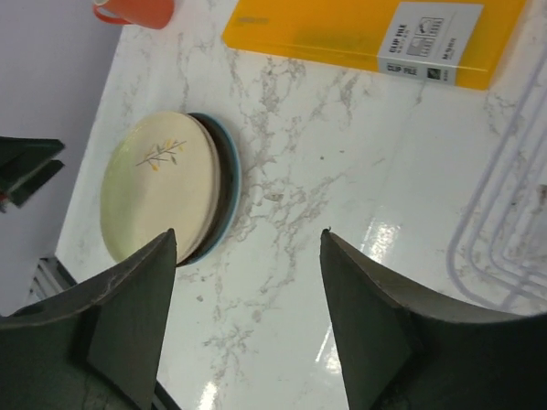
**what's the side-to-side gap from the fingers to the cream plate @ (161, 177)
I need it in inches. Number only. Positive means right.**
-4.6

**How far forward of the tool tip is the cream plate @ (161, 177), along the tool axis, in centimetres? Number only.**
24.0

